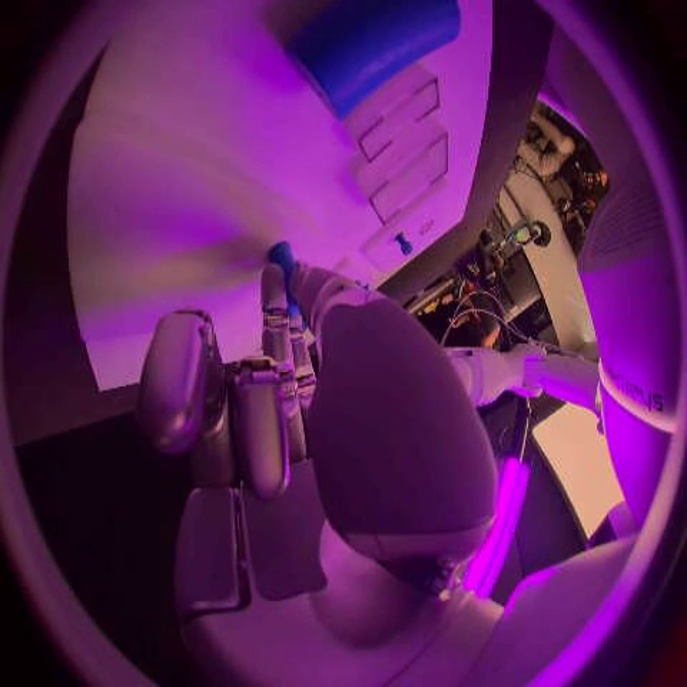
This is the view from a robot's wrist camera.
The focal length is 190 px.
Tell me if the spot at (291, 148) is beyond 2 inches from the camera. yes
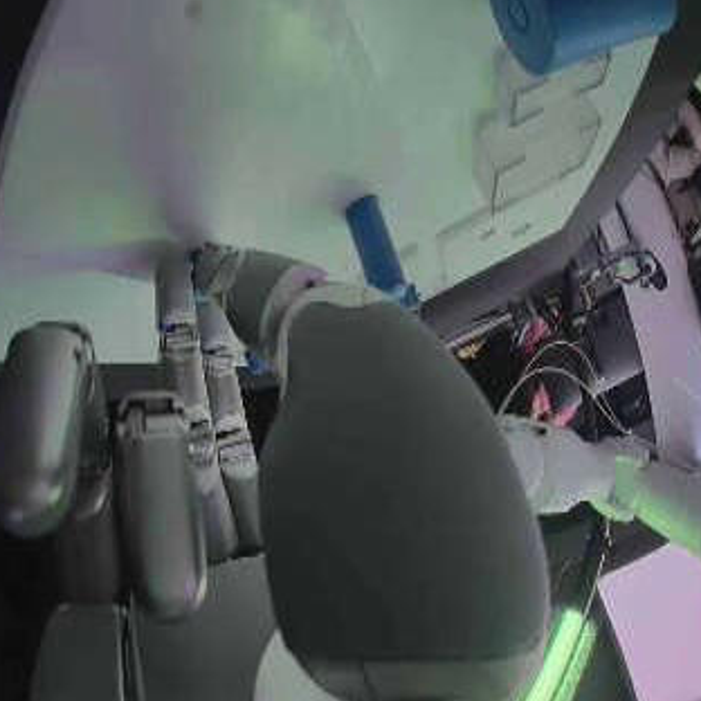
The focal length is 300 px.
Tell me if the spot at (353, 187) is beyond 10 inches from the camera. no
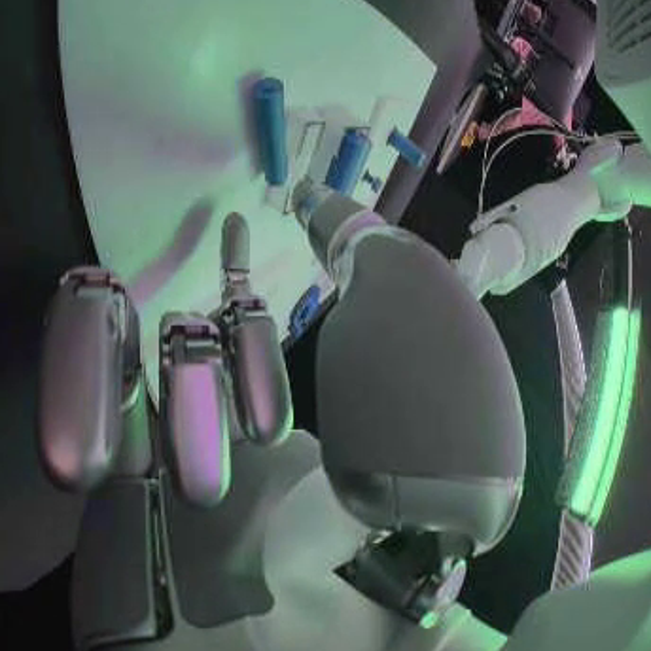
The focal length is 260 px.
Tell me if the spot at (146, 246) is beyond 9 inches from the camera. no
